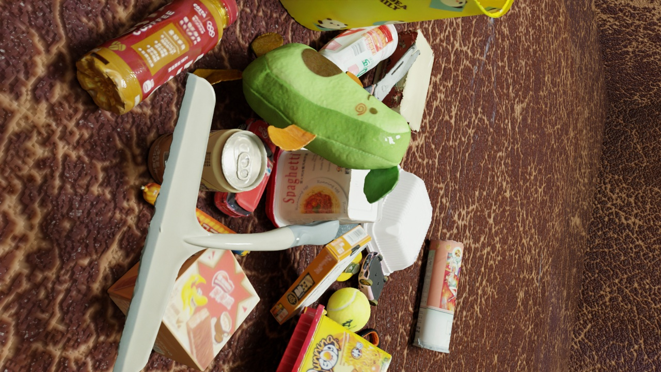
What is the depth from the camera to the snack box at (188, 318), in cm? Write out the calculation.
Edges: (135, 264), (214, 358)
Actual span across the view ≈ 12.3 cm
Span in pixels = sqrt((214 - 135)^2 + (358 - 264)^2) = 123 px
Focal length ≈ 470 px
Depth = focal length * actual span / span in pixels = 470 * 12.3 / 123 = 47.0 cm
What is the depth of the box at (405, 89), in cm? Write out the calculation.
Edges: (420, 29), (403, 117)
Actual span across the view ≈ 15.1 cm
Span in pixels = sqrt((420 - 403)^2 + (117 - 29)^2) = 90 px
Depth = focal length * actual span / span in pixels = 470 * 15.1 / 90 = 78.9 cm
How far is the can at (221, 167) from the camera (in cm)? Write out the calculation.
Edges: (147, 160), (267, 160)
Actual span across the view ≈ 11.6 cm
Span in pixels = 267 - 147 = 120 px
Depth = focal length * actual span / span in pixels = 470 * 11.6 / 120 = 45.4 cm
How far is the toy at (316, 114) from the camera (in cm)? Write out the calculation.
Edges: (243, 71), (399, 174)
Actual span across the view ≈ 20.5 cm
Span in pixels = sqrt((399 - 243)^2 + (174 - 71)^2) = 187 px
Depth = focal length * actual span / span in pixels = 470 * 20.5 / 187 = 51.5 cm
